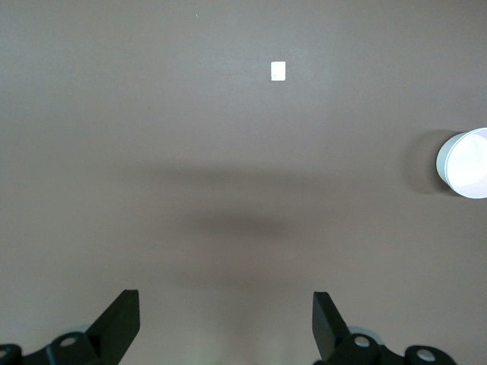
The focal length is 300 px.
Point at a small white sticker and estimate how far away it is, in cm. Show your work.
Position in the image: (278, 71)
Edges: (278, 61), (278, 80)
Size in pixels = 80 − 61 = 19 px
Actual size ≈ 3.1 cm
Depth = focal length × actual size / size in pixels = 300 × 3.1 / 19 = 48.9 cm
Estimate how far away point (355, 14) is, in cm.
46.9
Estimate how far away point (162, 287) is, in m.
0.61
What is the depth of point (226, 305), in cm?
61.8
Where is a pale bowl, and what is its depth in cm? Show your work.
Position in the image: (466, 163)
Edges: (461, 133), (461, 195)
Size in pixels = 195 − 133 = 62 px
Actual size ≈ 10.8 cm
Depth = focal length × actual size / size in pixels = 300 × 10.8 / 62 = 52.3 cm
